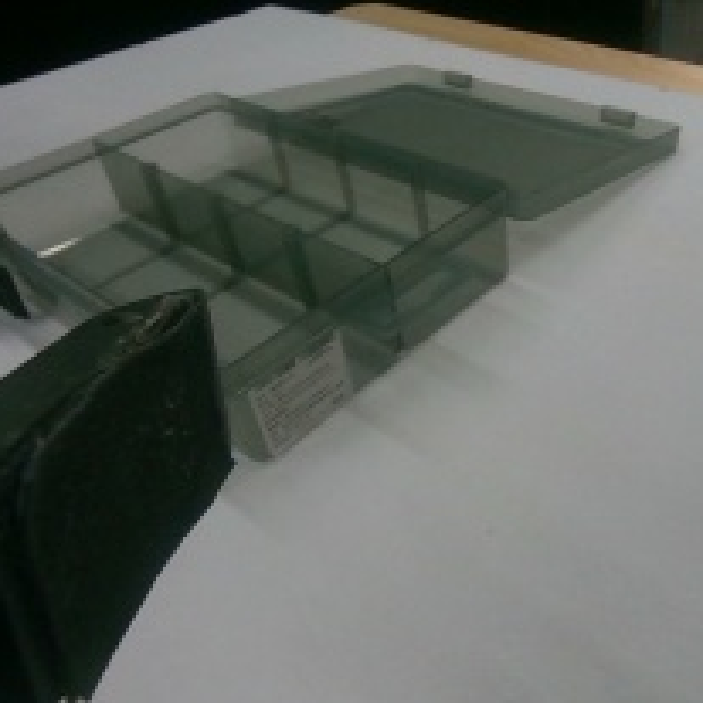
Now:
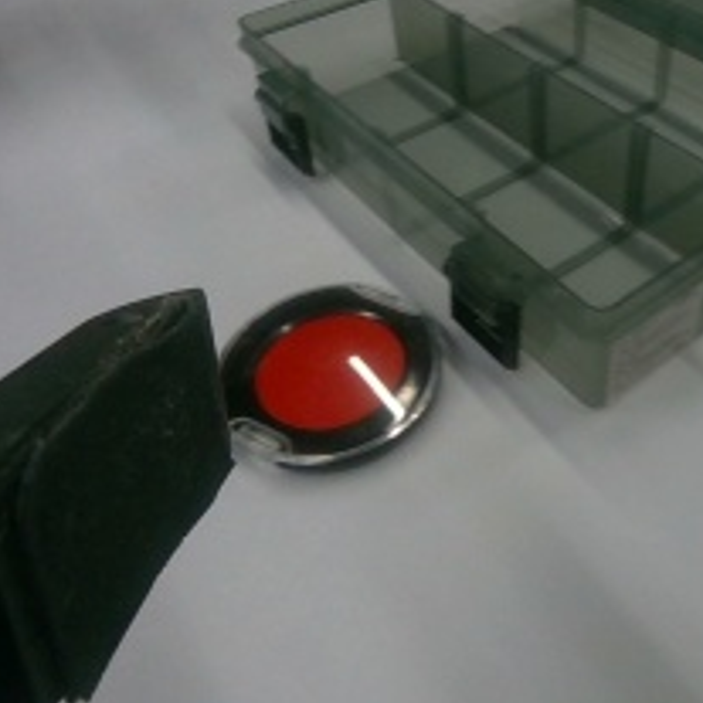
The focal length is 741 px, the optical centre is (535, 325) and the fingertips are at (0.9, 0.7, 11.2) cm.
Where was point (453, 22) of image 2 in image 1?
[149, 171]
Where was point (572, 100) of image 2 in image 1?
[246, 220]
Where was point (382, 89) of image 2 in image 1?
[105, 238]
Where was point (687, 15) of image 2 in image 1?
[348, 137]
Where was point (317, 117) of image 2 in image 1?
[18, 266]
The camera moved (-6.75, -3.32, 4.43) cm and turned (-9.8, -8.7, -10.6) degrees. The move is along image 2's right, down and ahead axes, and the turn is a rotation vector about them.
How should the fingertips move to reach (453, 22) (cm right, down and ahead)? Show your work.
Same point in image 1: (149, 171)
Lens distortion: small
With the camera's turn undone = (149, 171) rotated by (9.8, 8.7, 10.6) degrees = (310, -12)
Disparity in x = 310 − 453 = -143 px
Pixels from centre = 310 − 535 = -225 px
Depth = (focal length × move right − pixels from centre × move ahead) ÷ disparity = (741 × (-6.75) − (-225) × 4.43) ÷ (-143) = (-5001.75 − (-996.75)) ÷ (-143) = -4005 ÷ (-143) = 28.0 cm
Right of the camera = (x − centre x) × depth ÷ focal length = (453 − 535) × 28.0 ÷ 741 = -3.1 cm
Down from the camera = (y − centre y) × depth ÷ focal length = (22 − 325) × 28.0 ÷ 741 = -11.4 cm
From the fingertips = (right, down, depth) − fingertips = (-3.1, -11.4, 28.0) − (0.9, 0.7, 11.2) = (-4.0, -12.1, 16.8) cm
Between the fingers? no
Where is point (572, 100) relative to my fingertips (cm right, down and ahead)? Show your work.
Same point in image 1: (246, 220)
Lens distortion: small
With the camera's turn undone = (246, 220) rotated by (9.8, 8.7, 10.6) degrees = (395, 52)
Disparity in x = 395 − 572 = -177 px
Pixels from centre = 395 − 535 = -140 px
Depth = (focal length × move right − pixels from centre × move ahead) ÷ disparity = (741 × (-6.75) − (-140) × 4.43) ÷ (-177) = (-5001.75 − (-620.2)) ÷ (-177) = -4381.55 ÷ (-177) = 24.8 cm
Right of the camera = (x − centre x) × depth ÷ focal length = (572 − 535) × 24.8 ÷ 741 = 1.2 cm
Down from the camera = (y − centre y) × depth ÷ focal length = (100 − 325) × 24.8 ÷ 741 = -7.5 cm
From the fingertips = (right, down, depth) − fingertips = (1.2, -7.5, 24.8) − (0.9, 0.7, 11.2) = (0.3, -8.2, 13.6) cm
Between the fingers? no
